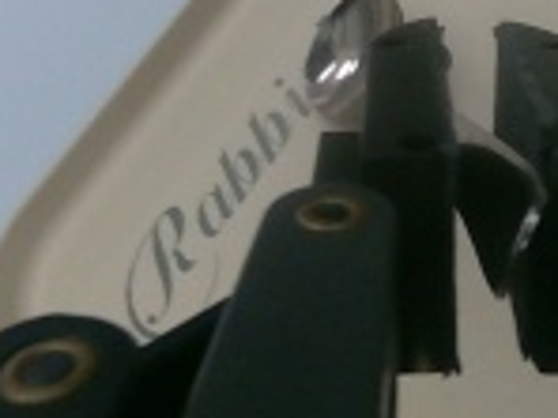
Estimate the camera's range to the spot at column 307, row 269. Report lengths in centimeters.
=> 7.1
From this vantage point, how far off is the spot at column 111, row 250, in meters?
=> 0.244
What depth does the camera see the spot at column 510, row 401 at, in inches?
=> 6.7
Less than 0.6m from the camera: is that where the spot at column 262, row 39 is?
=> yes
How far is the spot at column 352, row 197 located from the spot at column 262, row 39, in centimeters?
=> 17.6
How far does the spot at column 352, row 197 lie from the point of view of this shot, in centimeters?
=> 8.0
